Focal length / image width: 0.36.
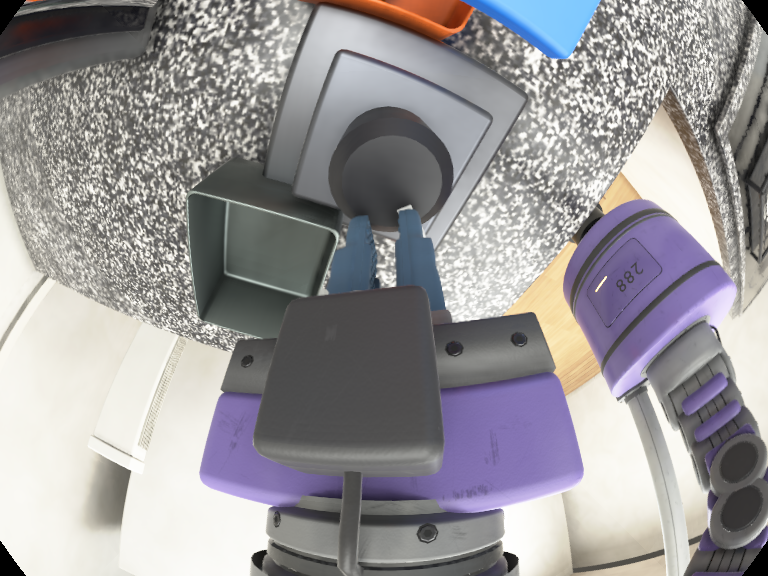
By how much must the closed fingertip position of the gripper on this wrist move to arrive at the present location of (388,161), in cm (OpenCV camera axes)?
(0.0, -3.1, -2.9)

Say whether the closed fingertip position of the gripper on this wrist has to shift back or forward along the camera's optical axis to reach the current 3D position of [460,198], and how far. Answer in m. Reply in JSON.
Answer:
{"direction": "forward", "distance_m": 0.098}

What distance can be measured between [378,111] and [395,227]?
0.233 ft

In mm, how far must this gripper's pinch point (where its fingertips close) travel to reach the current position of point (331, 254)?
87

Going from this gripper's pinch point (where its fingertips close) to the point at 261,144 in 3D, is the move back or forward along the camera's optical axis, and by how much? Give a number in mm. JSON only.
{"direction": "forward", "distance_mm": 83}

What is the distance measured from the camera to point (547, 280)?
167.7cm

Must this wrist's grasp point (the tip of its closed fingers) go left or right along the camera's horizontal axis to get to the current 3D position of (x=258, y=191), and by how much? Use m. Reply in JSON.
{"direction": "left", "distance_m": 0.109}

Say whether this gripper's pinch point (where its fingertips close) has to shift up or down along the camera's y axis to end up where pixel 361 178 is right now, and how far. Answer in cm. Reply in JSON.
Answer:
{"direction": "up", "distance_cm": 2.4}

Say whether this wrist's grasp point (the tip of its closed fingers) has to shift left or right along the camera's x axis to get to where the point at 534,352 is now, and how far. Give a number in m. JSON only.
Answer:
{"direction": "right", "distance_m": 0.037}

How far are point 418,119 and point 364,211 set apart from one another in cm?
6.3

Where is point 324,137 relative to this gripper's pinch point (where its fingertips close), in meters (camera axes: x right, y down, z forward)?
(-0.043, -0.074, 0.015)

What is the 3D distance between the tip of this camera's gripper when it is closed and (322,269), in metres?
0.145

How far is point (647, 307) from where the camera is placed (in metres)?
0.285

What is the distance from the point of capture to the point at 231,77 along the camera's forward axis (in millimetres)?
184

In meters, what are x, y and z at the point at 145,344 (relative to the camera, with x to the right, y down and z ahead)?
(-0.781, 0.185, 0.657)

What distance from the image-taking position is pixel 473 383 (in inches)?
2.38

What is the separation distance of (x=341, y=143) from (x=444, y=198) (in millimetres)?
63

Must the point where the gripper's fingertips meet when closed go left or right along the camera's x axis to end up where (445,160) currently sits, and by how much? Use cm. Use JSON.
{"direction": "right", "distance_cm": 3.0}

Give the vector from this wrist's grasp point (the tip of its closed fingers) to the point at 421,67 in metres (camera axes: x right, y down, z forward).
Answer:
(0.028, -0.143, 0.014)

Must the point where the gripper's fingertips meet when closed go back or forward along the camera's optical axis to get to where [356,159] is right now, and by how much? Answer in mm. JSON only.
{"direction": "back", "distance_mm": 30}
